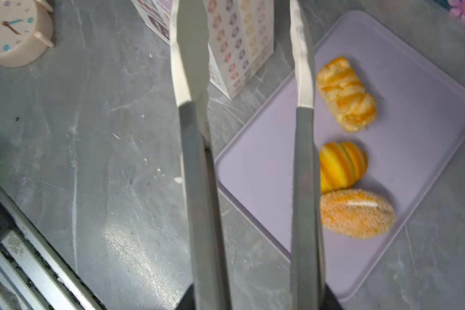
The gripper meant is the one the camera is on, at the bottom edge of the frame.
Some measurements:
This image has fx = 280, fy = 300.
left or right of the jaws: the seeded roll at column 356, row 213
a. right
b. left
a

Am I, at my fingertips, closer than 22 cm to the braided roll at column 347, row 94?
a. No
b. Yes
a

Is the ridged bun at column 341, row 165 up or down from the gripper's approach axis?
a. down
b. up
a

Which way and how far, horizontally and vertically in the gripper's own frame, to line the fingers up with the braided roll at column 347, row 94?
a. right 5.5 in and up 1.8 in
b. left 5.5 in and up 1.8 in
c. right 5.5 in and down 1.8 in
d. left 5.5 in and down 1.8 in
c

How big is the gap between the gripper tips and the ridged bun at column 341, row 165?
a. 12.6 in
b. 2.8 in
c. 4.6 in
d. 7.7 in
a

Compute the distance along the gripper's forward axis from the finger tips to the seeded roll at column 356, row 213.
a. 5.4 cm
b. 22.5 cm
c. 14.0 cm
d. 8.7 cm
b

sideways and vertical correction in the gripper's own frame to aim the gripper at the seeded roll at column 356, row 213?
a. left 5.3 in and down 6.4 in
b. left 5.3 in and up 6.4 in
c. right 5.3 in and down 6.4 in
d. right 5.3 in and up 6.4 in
c

